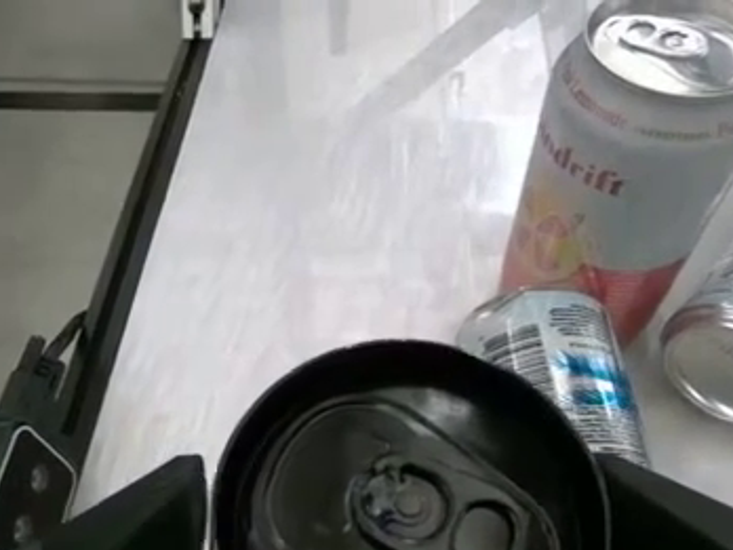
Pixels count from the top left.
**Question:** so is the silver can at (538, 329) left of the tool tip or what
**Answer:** nope

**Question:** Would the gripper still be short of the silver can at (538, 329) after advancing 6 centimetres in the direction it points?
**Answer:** yep

